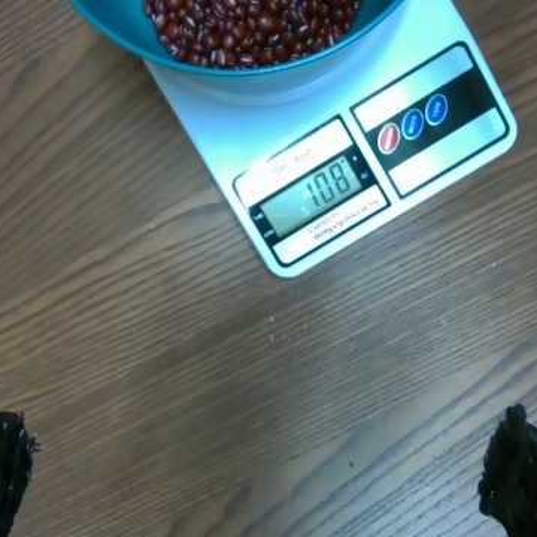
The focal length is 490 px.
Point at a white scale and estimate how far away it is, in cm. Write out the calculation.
Location: (331, 155)
Edges: (214, 175), (465, 25)
Apparent span = sqrt((465 - 214)**2 + (175 - 25)**2) = 292 px
True span ~ 15.1 cm
Depth = focal length * true span / apparent span = 490 * 15.1 / 292 = 25.3 cm
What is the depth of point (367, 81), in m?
0.251
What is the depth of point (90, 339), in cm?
28.8
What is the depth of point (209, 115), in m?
0.257
